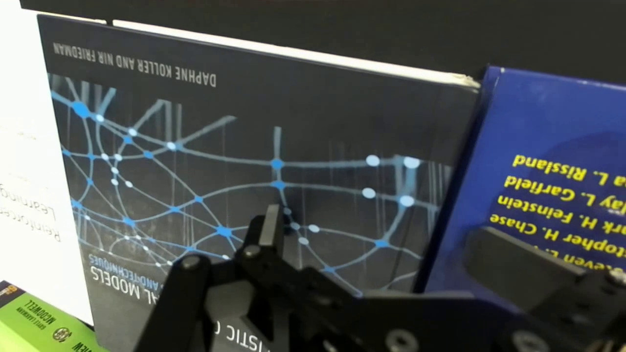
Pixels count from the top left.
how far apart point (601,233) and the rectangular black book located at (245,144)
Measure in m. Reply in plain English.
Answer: The distance separating point (601,233) and the rectangular black book located at (245,144) is roughly 0.143 m.
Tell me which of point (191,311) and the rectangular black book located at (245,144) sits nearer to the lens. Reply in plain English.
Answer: Of point (191,311) and the rectangular black book located at (245,144), the shallower in depth is point (191,311).
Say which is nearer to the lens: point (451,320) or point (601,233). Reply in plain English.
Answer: For point (451,320) versus point (601,233), closer to the camera is point (451,320).
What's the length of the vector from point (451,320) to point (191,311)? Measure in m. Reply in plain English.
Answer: Measured in 3D, the distance from point (451,320) to point (191,311) is 0.065 m.
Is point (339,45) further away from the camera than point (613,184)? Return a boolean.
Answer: True
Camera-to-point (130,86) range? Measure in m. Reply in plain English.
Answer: Along the camera's viewing axis, point (130,86) is 0.168 m out.
